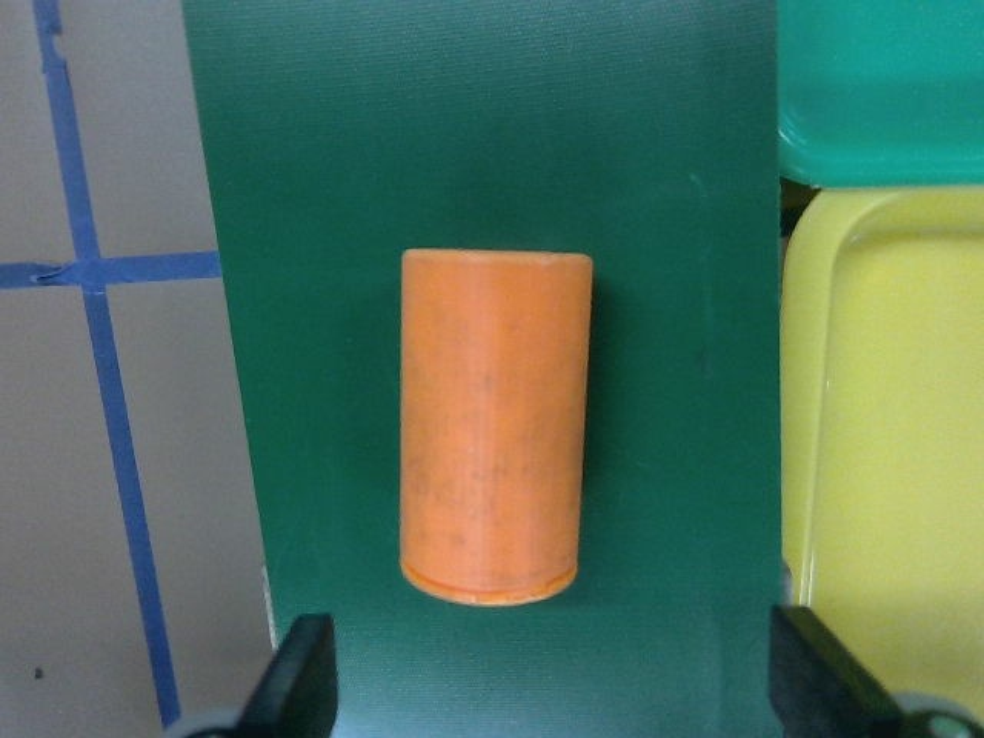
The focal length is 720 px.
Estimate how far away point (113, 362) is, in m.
0.29
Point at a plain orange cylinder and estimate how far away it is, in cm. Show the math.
Position in the image: (494, 362)
Endpoints: (488, 605), (497, 251)
Size in the image = sqrt((497 - 488)^2 + (605 - 251)^2) = 354 px
True size ≈ 8.1 cm
Depth = focal length * true size / size in the image = 720 * 8.1 / 354 = 16.5 cm
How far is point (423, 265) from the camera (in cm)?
15.7
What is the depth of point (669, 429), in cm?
19.3
